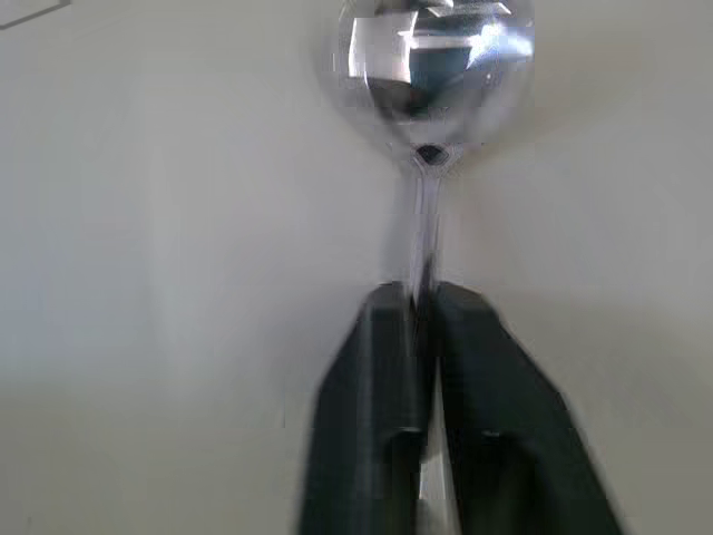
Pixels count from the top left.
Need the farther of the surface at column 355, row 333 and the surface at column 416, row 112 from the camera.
the surface at column 416, row 112
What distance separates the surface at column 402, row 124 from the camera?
10.8cm
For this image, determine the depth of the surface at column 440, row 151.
10.7cm
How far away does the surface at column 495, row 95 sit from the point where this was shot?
10.8cm
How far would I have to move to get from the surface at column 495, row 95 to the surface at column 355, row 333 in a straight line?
7.3cm
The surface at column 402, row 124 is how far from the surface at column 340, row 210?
2.6cm
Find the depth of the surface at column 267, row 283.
10.4cm
